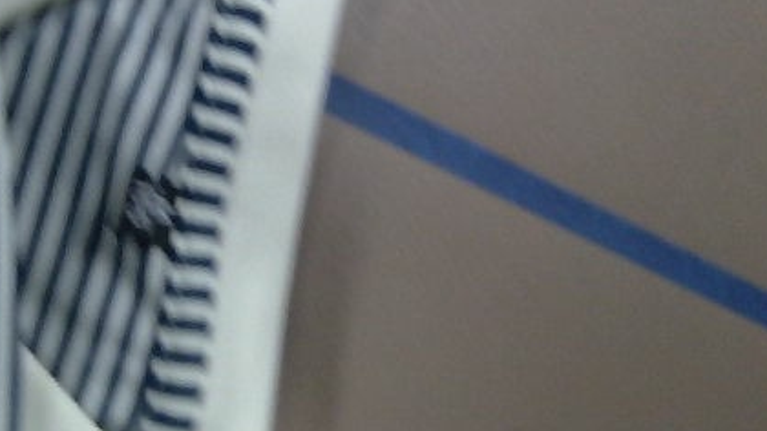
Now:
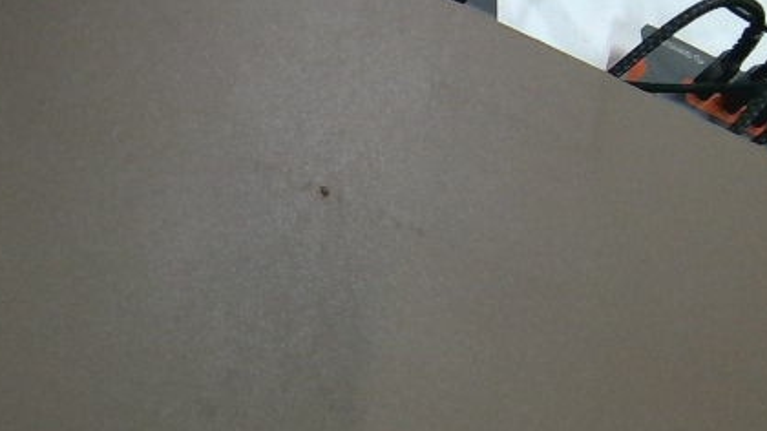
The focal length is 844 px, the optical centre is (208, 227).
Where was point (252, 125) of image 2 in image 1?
out of view
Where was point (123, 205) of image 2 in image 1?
out of view
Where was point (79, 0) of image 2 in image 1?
out of view
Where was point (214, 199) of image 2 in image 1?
out of view
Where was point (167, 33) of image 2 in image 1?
out of view
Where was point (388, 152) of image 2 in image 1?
out of view
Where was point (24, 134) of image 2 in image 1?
out of view
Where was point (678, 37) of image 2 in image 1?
out of view
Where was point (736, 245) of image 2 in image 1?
out of view
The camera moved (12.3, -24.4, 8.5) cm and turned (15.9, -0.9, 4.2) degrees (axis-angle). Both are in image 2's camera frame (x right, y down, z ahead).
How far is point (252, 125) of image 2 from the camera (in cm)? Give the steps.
Same point in image 1: out of view, so can't triangulate
Estimated depth ≈ 23.6 cm
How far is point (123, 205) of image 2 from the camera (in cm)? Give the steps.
Same point in image 1: out of view, so can't triangulate
Estimated depth ≈ 21.9 cm
